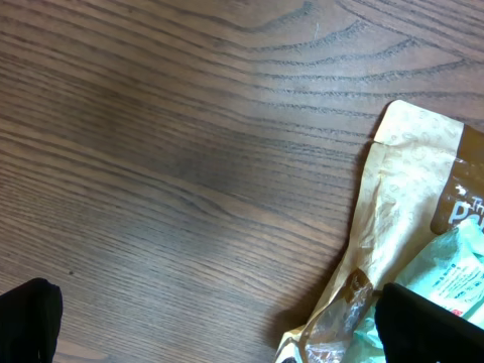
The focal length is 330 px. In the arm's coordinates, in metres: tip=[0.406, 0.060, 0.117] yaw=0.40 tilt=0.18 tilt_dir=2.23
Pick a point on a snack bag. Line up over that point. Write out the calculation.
Snack bag: pixel (447, 176)
Where the gripper would land: (221, 181)
Error right in the picture: about 0.131 m
Error up in the picture: about 0.011 m
Picture right, in the arm's axes = (cos(yaw), sin(yaw)) = (cos(0.40), sin(0.40)) = (0.921, 0.389)
Picture up, in the arm's axes = (-sin(yaw), cos(yaw)) = (-0.389, 0.921)
Move = error right * picture right + error up * picture up = 0.131 * (0.921, 0.389) + 0.011 * (-0.389, 0.921) = (0.116, 0.061) m
Goal = tip + move = (0.406, 0.060) + (0.116, 0.061) = (0.522, 0.121) m
Distance to move = sqrt(0.116^2 + 0.061^2) = 0.131 m
Lined up before moving (within 0.02 m)? 0.131 >= 0.02, so no
